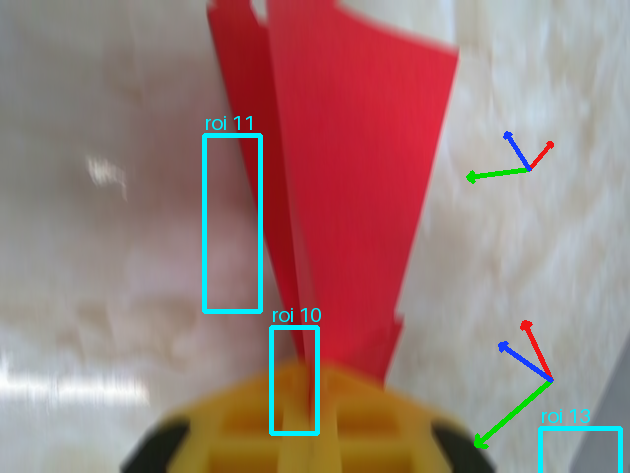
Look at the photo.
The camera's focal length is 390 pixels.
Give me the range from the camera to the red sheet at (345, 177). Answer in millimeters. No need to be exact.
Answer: Depth: 158 mm.
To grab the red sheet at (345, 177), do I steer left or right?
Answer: Right, that's it.
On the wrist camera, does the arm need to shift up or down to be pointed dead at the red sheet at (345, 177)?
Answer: Up, in the camera frame.
